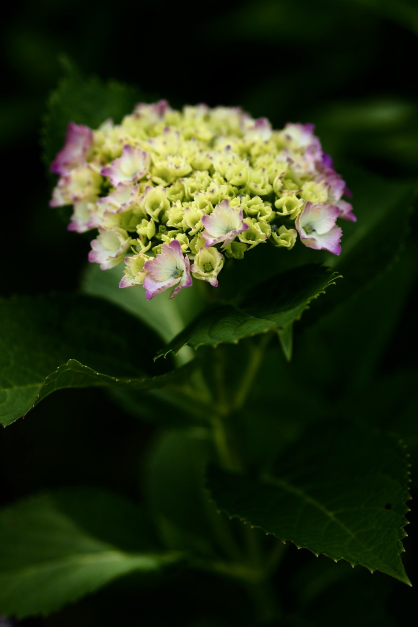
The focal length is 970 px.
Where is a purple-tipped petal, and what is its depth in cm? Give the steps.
Position in the image: (73, 149)
Edges: (59, 174), (85, 126)
Span in the image = √((85 − 59)² + (174 − 126)²) = 55 px
Real span ≈ 2.3 cm
Distance = focal length × real span / span in the image = 970 × 2.3 / 55 = 40.6 cm
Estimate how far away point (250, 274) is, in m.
0.429
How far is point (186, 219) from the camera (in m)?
0.348
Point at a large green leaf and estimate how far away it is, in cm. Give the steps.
Position in the image: (328, 496)
Edges: (210, 482), (406, 505)
Span in the image = √((406 − 210)² + (505 − 482)²) = 197 px
Real span ≈ 7.8 cm
Distance = focal length × real span / span in the image = 970 × 7.8 / 197 = 38.4 cm
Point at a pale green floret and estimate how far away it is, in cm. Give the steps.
Position in the image: (170, 169)
Edges: (152, 176), (188, 163)
Span in the image = √((188 − 152)² + (176 − 163)²) = 38 px
Real span ≈ 1.5 cm
Distance = focal length × real span / span in the image = 970 × 1.5 / 38 = 38.3 cm
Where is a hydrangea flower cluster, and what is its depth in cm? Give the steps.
Position in the image: (195, 190)
Edges: (52, 196), (348, 193)
Span in the image = √((348 − 52)² + (196 − 193)²) = 296 px
Real span ≈ 11.2 cm
Distance = focal length × real span / span in the image = 970 × 11.2 / 296 = 36.7 cm
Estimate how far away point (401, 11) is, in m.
0.564
